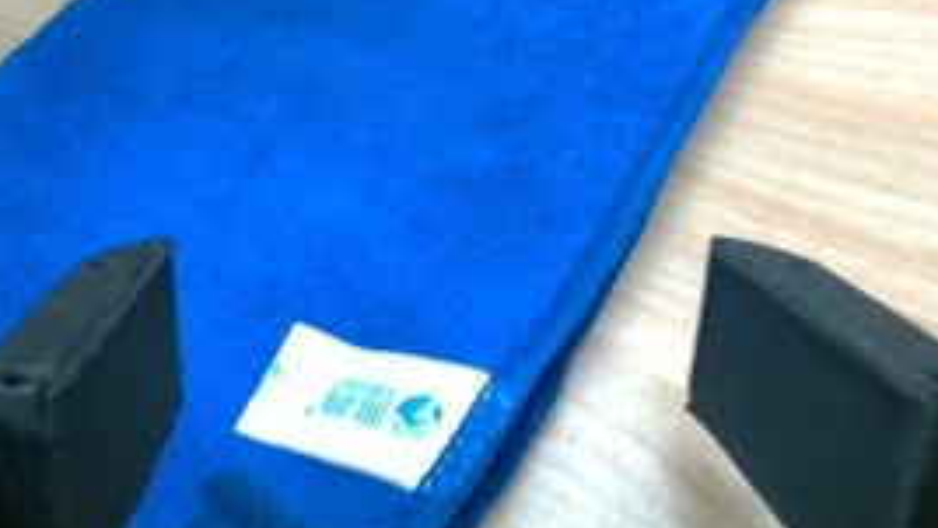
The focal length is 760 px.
teleop here, will the small white label fit between the pads at 3 centimetres open? Yes or no?
Yes
How much length does the small white label have? (in cm) No need to be exact. Say it as you would aloud.
Three centimetres
Please give distance of the blue cloth at column 365, row 89 from the small white label at column 362, row 407. (in cm) No need to be exact. Say it as you would aloud.
Seven centimetres
